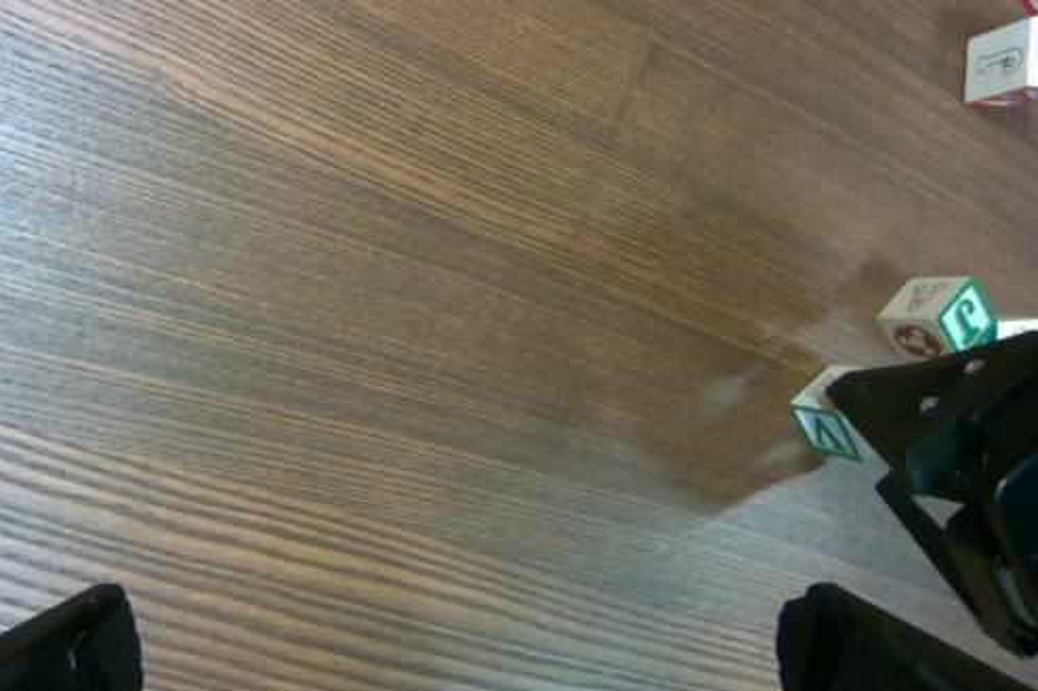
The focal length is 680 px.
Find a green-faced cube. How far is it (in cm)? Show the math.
Location: (835, 440)
Opposite edges: (822, 372), (836, 455)
Span in pixels = sqrt((836 - 822)**2 + (455 - 372)**2) = 84 px
Actual span ~ 3.8 cm
Distance from the camera = focal length * actual span / span in pixels = 680 * 3.8 / 84 = 30.8 cm
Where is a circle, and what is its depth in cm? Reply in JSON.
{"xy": [915, 337], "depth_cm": 31.8}
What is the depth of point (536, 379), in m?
0.278
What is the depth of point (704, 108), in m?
0.289
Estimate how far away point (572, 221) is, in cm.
27.6
